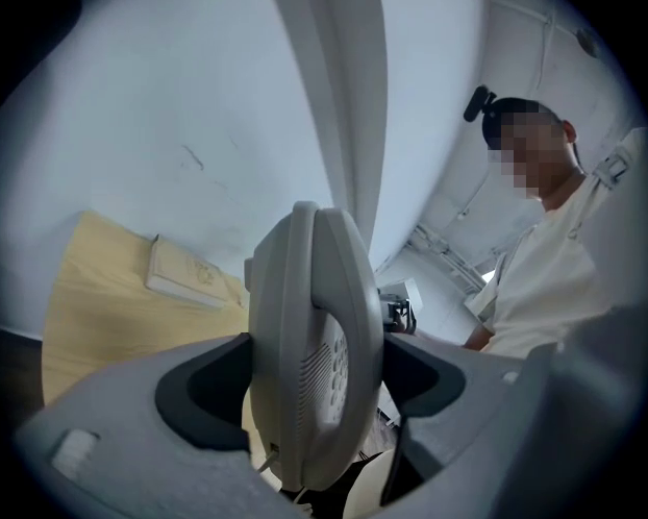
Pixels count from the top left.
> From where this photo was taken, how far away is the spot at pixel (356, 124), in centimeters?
47.0 centimeters
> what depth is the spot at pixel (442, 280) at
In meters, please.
2.980 meters
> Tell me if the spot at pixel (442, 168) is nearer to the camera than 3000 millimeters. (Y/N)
Y
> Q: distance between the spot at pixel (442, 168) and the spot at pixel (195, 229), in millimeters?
2117 millimeters
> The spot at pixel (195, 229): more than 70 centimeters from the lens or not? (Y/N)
N
